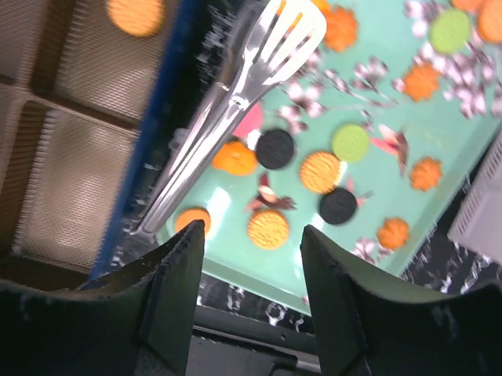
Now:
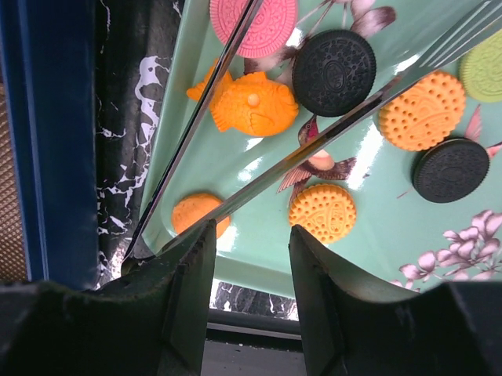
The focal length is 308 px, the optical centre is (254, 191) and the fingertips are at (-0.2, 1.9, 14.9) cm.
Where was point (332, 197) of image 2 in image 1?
[275, 218]
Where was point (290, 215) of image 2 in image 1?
[250, 227]
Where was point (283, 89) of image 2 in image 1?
[250, 152]
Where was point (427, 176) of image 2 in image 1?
[325, 208]
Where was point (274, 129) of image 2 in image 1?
[244, 172]
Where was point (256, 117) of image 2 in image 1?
[237, 164]
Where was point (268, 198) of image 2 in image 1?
[237, 216]
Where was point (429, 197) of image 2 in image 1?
[327, 220]
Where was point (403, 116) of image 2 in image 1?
[311, 173]
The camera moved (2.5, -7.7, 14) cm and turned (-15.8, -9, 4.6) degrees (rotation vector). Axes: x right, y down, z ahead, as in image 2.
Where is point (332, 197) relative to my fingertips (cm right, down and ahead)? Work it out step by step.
Match in image 1: (275, 218)
Lens distortion: small
With the camera's turn undone = (275, 218) rotated by (15.8, 9, -4.6) degrees = (324, 128)
Disparity in y = 128 - 197 = -69 px
Pixels from centre = 128 - 191 = -63 px
Depth = (focal length * move down - pixels from centre * move ahead) / disparity = (308 * (-7.7) - (-63) * 14) / (-69) = (-2371.6 - (-882)) / (-69) = -1489.6 / (-69) = 21.6 cm
Right of the camera = (x - centre x) * depth / focal length = (332 - 254) * 21.6 / 308 = 5.5 cm
Down from the camera = (y - centre y) * depth / focal length = (197 - 191) * 21.6 / 308 = 0.4 cm
From the fingertips = (right, down, depth) - fingertips = (5.5, 0.4, 21.6) - (-0.2, 1.9, 14.9) = (5.7, -1.5, 6.7) cm
If I closed now, would that point be between the fingertips? no
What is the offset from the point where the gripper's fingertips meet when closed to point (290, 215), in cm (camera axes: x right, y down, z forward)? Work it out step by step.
Match in image 1: (250, 227)
Lens distortion: small
With the camera's turn undone = (250, 227) rotated by (15.8, 9, -4.6) degrees = (299, 140)
Disparity in y = 140 - 215 = -75 px
Pixels from centre = 140 - 191 = -51 px
Depth = (focal length * move down - pixels from centre * move ahead) / disparity = (308 * (-7.7) - (-51) * 14) / (-75) = (-2371.6 - (-714)) / (-75) = -1657.6 / (-75) = 22.1 cm
Right of the camera = (x - centre x) * depth / focal length = (290 - 254) * 22.1 / 308 = 2.6 cm
Down from the camera = (y - centre y) * depth / focal length = (215 - 191) * 22.1 / 308 = 1.7 cm
From the fingertips = (right, down, depth) - fingertips = (2.6, 1.7, 22.1) - (-0.2, 1.9, 14.9) = (2.8, -0.2, 7.2) cm
If I closed now, would that point be between the fingertips? no
